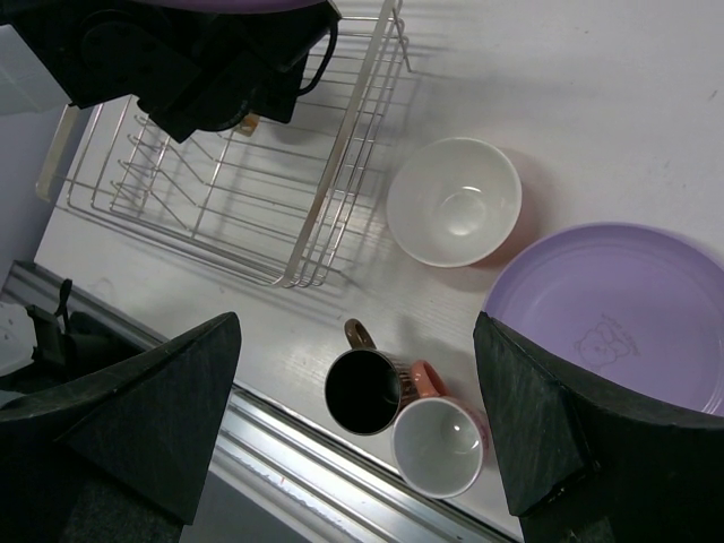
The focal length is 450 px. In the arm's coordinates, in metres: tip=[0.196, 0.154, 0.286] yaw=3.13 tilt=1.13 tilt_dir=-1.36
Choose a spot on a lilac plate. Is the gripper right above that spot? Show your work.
Lilac plate: at (622, 300)
Spot straight below the gripper: (498, 350)
Error right in the picture ≈ 0.103 m
Error up in the picture ≈ 0.039 m
Picture right, in the arm's axes = (cos(yaw), sin(yaw)) = (cos(3.13), sin(3.13)) = (-1.000, 0.012)
Picture up, in the arm's axes = (-sin(yaw), cos(yaw)) = (-0.012, -1.000)
Move = error right × picture right + error up × picture up = 0.103 × (-1.000, 0.012) + 0.039 × (-0.012, -1.000) = (-0.103, -0.038) m
New position = tip + move = (0.196, 0.154) + (-0.103, -0.038) = (0.093, 0.116) m
Length of the move = √((-0.103)² + (-0.038)²) = 0.110 m
Lined up (within 0.02 m)? 0.110 ≥ 0.02, so no
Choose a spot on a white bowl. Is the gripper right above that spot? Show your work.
White bowl: at (456, 195)
Spot straight below the gripper: (498, 350)
Error right in the picture ≈ -0.031 m
Error up in the picture ≈ 0.149 m
Picture right, in the arm's axes = (cos(yaw), sin(yaw)) = (cos(3.13), sin(3.13)) = (-1.000, 0.012)
Picture up, in the arm's axes = (-sin(yaw), cos(yaw)) = (-0.012, -1.000)
Move = error right × picture right + error up × picture up = -0.031 × (-1.000, 0.012) + 0.149 × (-0.012, -1.000) = (0.029, -0.149) m
New position = tip + move = (0.196, 0.154) + (0.029, -0.149) = (0.225, 0.005) m
Length of the move = √(0.029² + (-0.149)²) = 0.152 m
Lined up (within 0.02 m)? 0.152 ≥ 0.02, so no
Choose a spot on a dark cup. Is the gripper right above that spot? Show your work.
Dark cup: at (368, 387)
Spot straight below the gripper: (498, 350)
Error right in the picture ≈ -0.110 m
Error up in the picture ≈ -0.033 m
Picture right, in the arm's axes = (cos(yaw), sin(yaw)) = (cos(3.13), sin(3.13)) = (-1.000, 0.012)
Picture up, in the arm's axes = (-sin(yaw), cos(yaw)) = (-0.012, -1.000)
Move = error right × picture right + error up × picture up = -0.110 × (-1.000, 0.012) + (-0.033) × (-0.012, -1.000) = (0.110, 0.032) m
New position = tip + move = (0.196, 0.154) + (0.110, 0.032) = (0.306, 0.186) m
Length of the move = √(0.110² + 0.032²) = 0.115 m
Lined up (within 0.02 m)? 0.115 ≥ 0.02, so no
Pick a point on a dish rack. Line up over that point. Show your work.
Dish rack: at (263, 206)
Spot straight below the gripper: (498, 350)
Error right in the picture ≈ -0.268 m
Error up in the picture ≈ 0.173 m
Picture right, in the arm's axes = (cos(yaw), sin(yaw)) = (cos(3.13), sin(3.13)) = (-1.000, 0.012)
Picture up, in the arm's axes = (-sin(yaw), cos(yaw)) = (-0.012, -1.000)
Move = error right × picture right + error up × picture up = -0.268 × (-1.000, 0.012) + 0.173 × (-0.012, -1.000) = (0.266, -0.176) m
New position = tip + move = (0.196, 0.154) + (0.266, -0.176) = (0.462, -0.022) m
Length of the move = √(0.266² + (-0.176)²) = 0.319 m
Lined up to begin with (within 0.02 m)? 0.319 ≥ 0.02, so no
